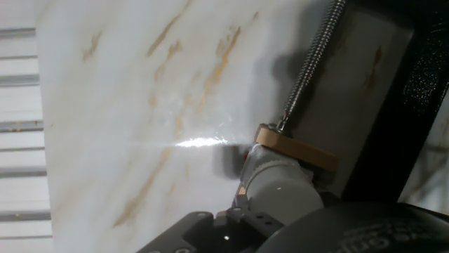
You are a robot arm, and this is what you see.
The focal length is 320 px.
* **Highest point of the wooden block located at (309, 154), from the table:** 0.03 metres
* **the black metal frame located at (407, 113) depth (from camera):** 0.29 metres
